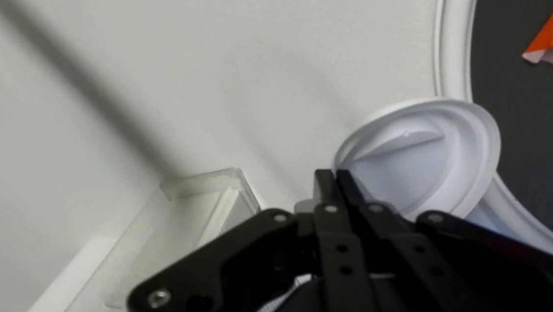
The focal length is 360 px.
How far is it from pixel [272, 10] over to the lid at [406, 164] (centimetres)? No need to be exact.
14 cm
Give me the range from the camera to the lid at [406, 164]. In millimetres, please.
196 mm
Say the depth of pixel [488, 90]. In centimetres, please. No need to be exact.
23 cm
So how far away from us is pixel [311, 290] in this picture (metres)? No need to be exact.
0.09 m
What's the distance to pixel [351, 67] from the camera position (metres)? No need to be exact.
0.25 m
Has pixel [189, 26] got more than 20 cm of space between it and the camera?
Yes
